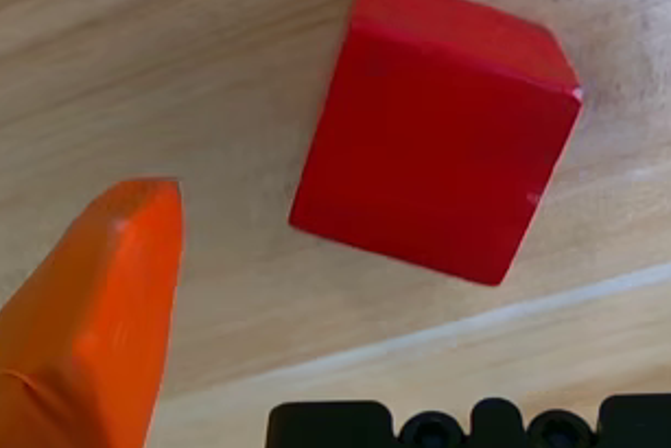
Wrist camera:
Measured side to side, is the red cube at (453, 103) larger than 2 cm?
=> Yes.
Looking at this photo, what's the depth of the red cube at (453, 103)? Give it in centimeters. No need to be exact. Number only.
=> 14
